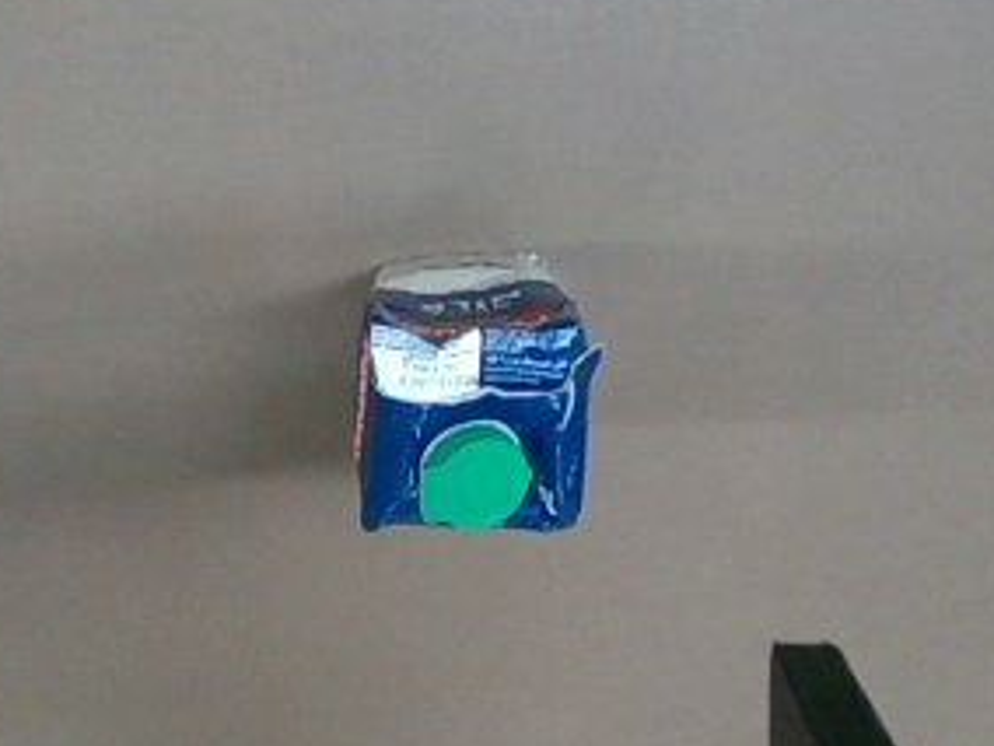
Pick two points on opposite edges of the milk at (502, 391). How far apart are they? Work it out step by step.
Physical size: about 6.8 cm
Endpoints: (362, 388), (586, 393)
Size in the image = sqrt((586 - 362)^2 + (393 - 388)^2) = 224 px
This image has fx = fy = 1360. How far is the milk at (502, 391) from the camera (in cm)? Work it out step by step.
Depth = focal length * physical size / size in the image = 1360 * 6.8 / 224 = 41.3 cm
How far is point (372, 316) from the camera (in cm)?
43.4
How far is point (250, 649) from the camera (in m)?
0.628
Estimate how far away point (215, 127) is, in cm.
60.1
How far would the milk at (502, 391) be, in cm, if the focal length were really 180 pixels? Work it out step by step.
Depth = focal length * physical size / size in the image = 180 * 6.8 / 224 = 5.5 cm
